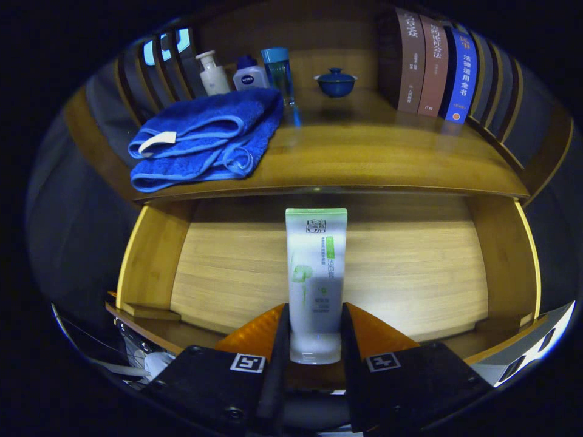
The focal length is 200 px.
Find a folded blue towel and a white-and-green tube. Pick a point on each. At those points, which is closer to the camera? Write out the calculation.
Folded blue towel: pixel (203, 142), depth ≈ 15.8 cm
White-and-green tube: pixel (315, 274), depth ≈ 11.6 cm
Comparison: 11.6 < 15.8
Closer: white-and-green tube
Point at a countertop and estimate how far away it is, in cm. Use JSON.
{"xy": [360, 157], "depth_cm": 18.6}
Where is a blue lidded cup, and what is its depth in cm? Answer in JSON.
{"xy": [336, 82], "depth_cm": 23.6}
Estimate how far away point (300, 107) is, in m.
0.266
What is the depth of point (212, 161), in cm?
16.6
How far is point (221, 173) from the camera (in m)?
0.180
